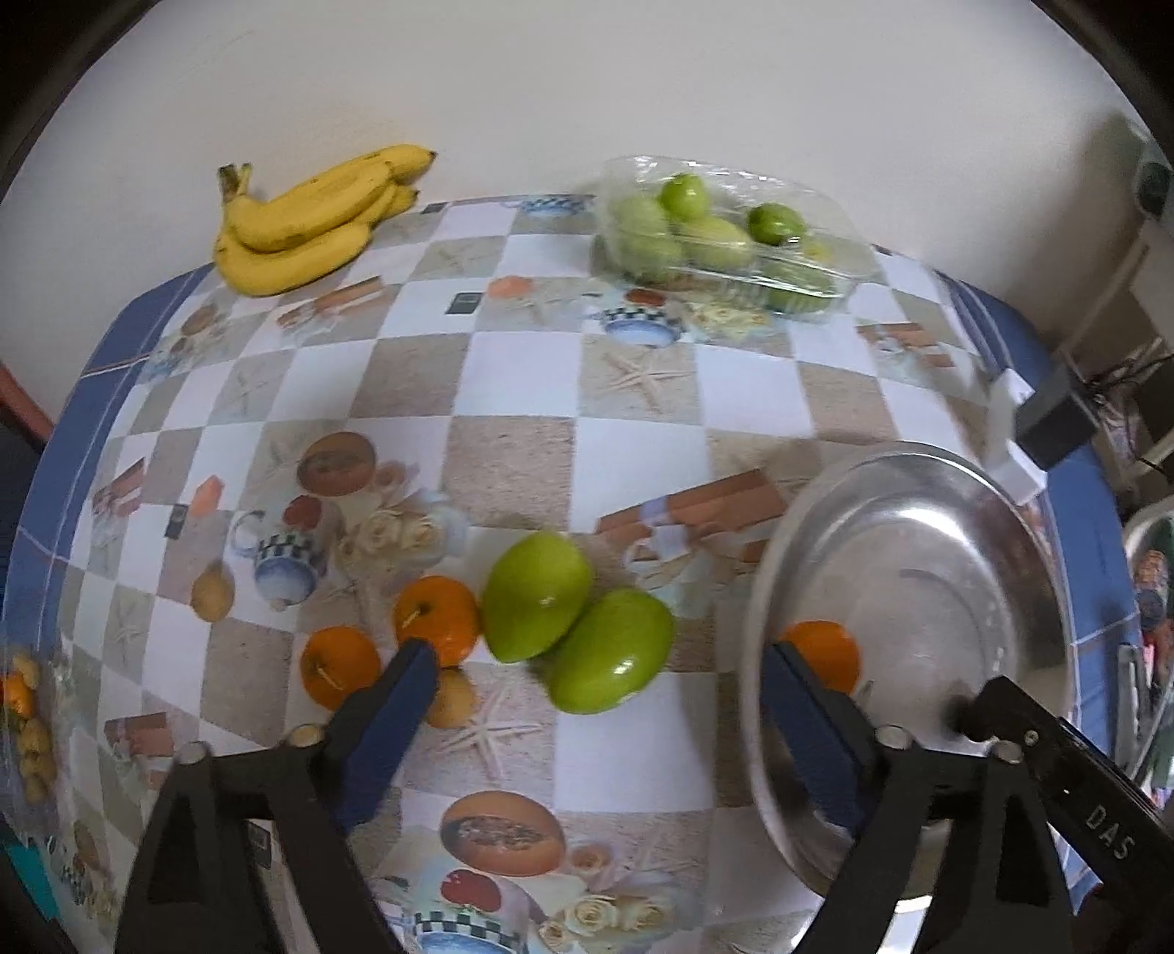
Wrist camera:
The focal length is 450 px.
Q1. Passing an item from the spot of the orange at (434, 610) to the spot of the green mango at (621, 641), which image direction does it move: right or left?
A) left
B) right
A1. B)

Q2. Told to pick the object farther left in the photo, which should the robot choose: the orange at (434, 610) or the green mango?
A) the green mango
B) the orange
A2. B)

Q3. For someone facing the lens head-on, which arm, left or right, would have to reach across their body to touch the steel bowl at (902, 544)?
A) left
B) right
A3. B)

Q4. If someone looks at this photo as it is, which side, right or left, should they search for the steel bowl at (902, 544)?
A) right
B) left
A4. A)

